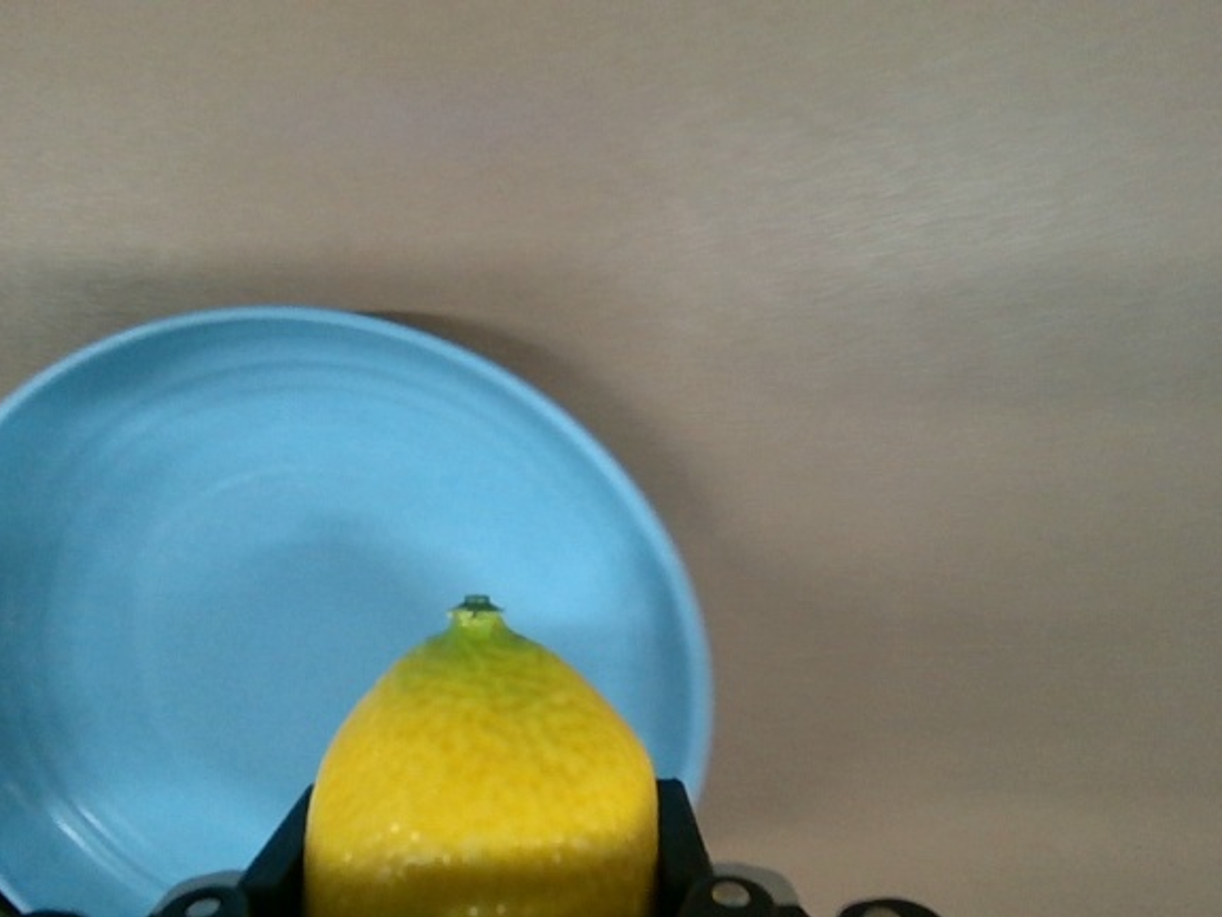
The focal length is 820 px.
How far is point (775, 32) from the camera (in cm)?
18.2
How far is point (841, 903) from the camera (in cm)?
24.4
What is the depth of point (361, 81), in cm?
18.5
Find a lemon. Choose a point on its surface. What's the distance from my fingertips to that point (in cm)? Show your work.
Where the fingertips would meet: at (494, 812), depth ≈ 16.4 cm
Lemon: at (476, 831), depth ≈ 11.5 cm
Forward = object depth - fingertip depth = 11.5 - 16.4 = -4.9 cm
Right of the fingertips ≈ 0.1 cm
Down from the fingertips ≈ -1.5 cm
Total distance = √(forward² + right² + down²) = √((-4.9)² + 0.1² + (-1.5)²) = 5.1 cm
